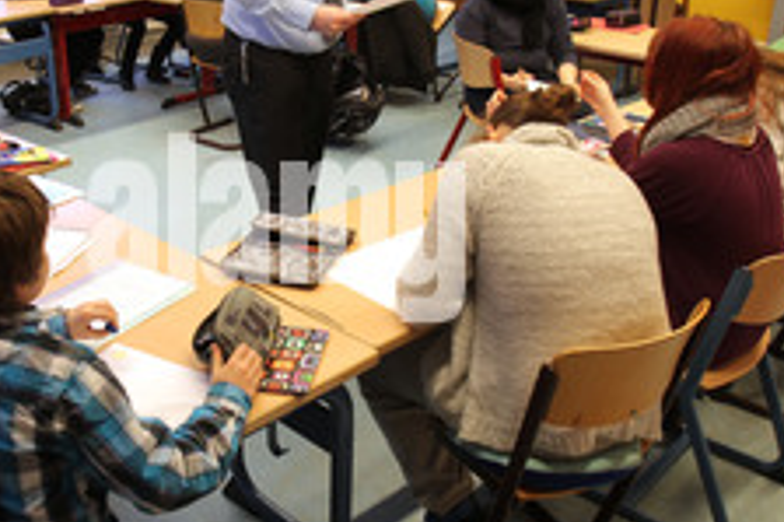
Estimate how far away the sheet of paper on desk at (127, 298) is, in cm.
195.8
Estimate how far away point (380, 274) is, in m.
2.059
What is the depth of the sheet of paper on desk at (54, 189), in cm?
244.5
